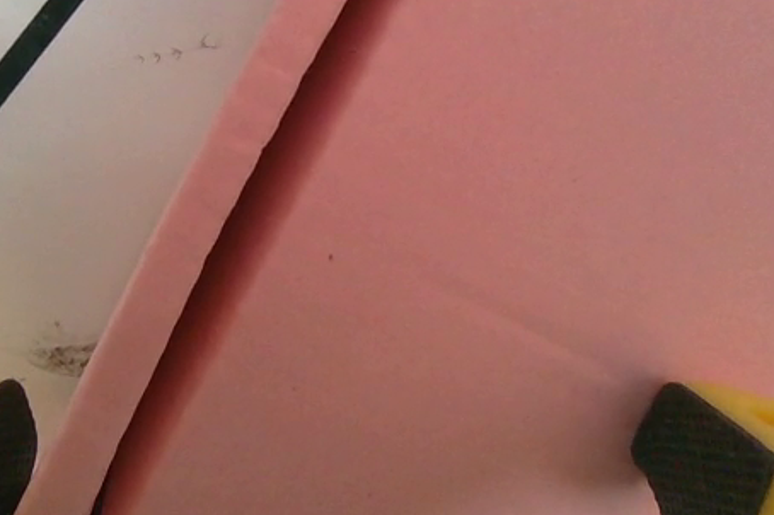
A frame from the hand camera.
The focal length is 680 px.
### Work out how the tool tip must move in its own frame to touch the pink sheet @ x=566, y=174. [millimeters] Positive means right and up and forward.
[30, 32, 11]

